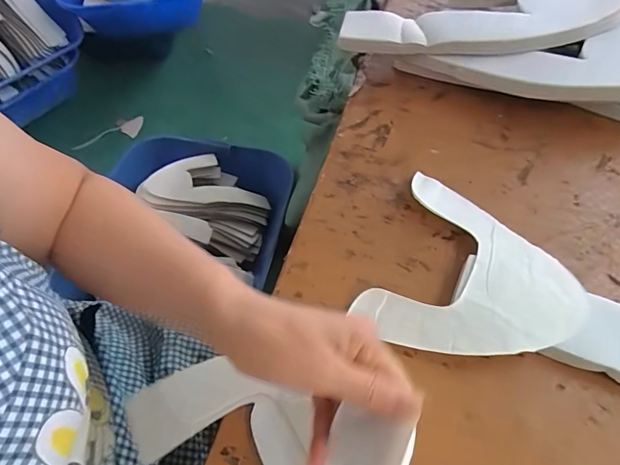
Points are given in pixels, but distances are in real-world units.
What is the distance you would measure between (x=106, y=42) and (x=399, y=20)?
1413 mm

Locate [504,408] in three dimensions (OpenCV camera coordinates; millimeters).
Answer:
(148, 134, 310)

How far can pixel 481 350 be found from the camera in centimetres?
31.5

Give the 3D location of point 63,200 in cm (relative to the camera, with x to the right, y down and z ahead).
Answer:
(-20.6, -2.7, 34.0)

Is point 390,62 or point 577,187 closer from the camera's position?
point 577,187

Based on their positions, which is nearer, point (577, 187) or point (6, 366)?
point (6, 366)

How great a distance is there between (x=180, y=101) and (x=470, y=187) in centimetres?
135.0

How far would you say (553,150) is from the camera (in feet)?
1.474

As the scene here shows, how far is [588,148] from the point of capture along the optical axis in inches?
17.54

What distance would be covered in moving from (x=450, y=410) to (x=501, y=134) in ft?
1.030

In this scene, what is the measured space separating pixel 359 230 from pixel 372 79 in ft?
0.774

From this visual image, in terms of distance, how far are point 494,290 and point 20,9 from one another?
154.8cm

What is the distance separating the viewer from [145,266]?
0.310 meters

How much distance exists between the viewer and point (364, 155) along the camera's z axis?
0.457 m

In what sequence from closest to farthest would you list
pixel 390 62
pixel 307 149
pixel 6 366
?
pixel 6 366 < pixel 390 62 < pixel 307 149

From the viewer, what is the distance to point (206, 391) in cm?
32.5

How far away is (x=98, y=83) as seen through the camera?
1.462 metres

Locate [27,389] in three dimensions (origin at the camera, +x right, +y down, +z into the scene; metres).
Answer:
(-0.138, 0.077, 0.198)

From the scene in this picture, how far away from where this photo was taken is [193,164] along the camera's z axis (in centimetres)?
115.3

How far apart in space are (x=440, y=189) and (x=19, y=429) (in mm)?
383

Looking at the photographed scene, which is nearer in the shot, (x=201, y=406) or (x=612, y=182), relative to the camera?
(x=201, y=406)

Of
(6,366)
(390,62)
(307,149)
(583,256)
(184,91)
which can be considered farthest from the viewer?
(184,91)

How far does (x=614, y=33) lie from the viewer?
46.6cm
